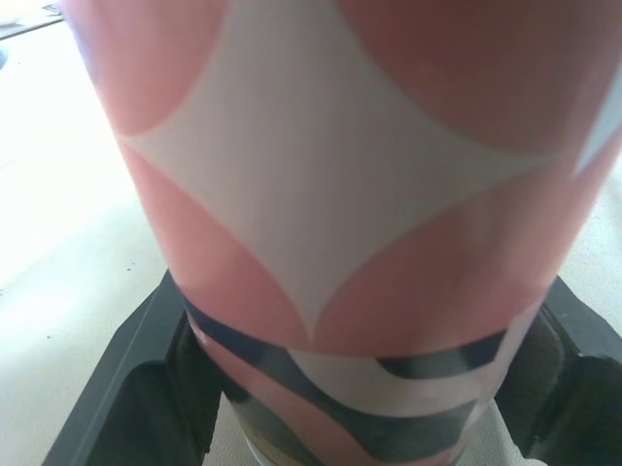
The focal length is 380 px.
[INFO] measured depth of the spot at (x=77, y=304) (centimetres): 11
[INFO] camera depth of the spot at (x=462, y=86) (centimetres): 4
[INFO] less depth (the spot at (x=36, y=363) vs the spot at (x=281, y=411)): spot at (x=281, y=411)
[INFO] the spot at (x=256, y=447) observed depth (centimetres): 7
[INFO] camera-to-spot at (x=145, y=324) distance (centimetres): 6
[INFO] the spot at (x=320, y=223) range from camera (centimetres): 5
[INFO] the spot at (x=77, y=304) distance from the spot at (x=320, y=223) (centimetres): 10
